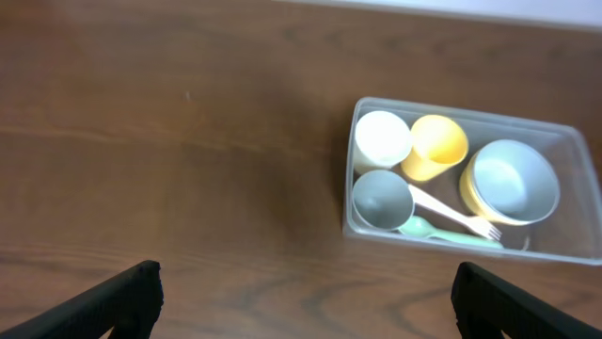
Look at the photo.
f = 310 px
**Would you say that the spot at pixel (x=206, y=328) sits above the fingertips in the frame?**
no

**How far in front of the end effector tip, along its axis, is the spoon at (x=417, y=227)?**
0.286 meters

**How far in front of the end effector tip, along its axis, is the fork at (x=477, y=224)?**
0.298 meters

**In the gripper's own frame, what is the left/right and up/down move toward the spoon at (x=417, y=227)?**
right by 0.164 meters; down by 0.194 meters

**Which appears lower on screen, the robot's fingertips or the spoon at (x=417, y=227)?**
the robot's fingertips

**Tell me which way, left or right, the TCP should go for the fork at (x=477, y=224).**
right

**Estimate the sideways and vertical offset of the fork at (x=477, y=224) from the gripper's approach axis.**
right by 0.257 meters; down by 0.197 meters

